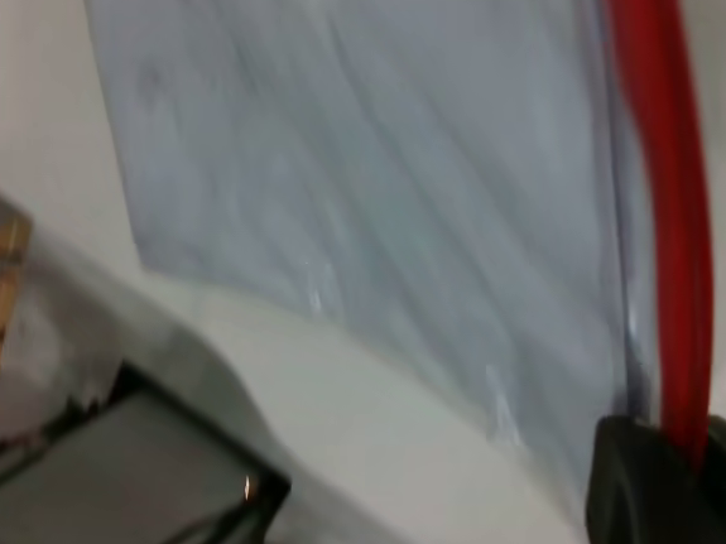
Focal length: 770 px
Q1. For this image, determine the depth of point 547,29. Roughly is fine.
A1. 20 centimetres.

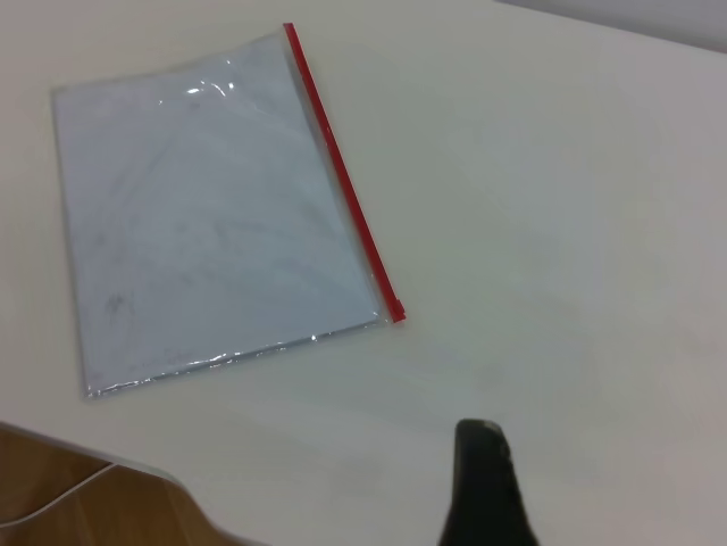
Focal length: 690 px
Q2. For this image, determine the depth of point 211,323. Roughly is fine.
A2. 52 centimetres.

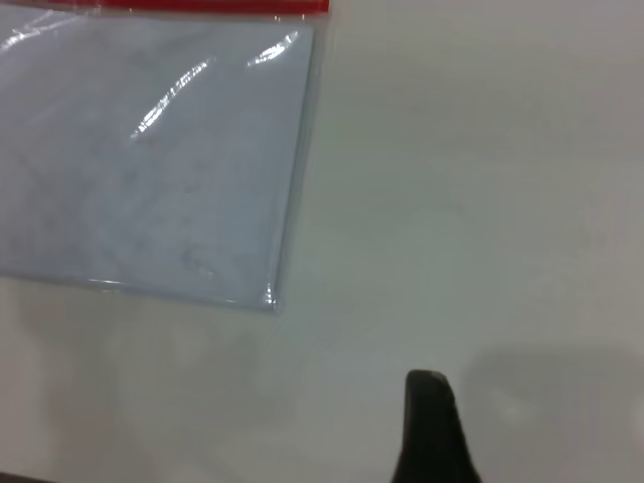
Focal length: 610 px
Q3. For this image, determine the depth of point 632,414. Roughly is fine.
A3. 38 centimetres.

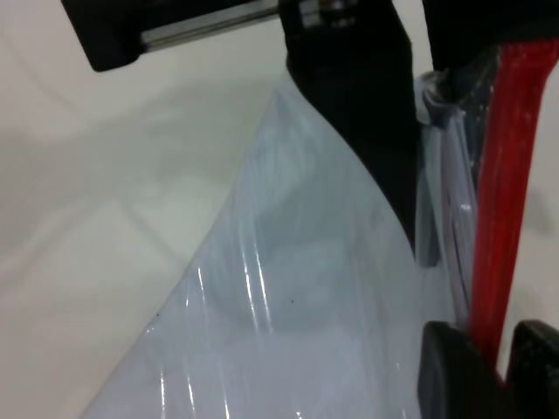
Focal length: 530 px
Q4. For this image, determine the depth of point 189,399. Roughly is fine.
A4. 28 centimetres.

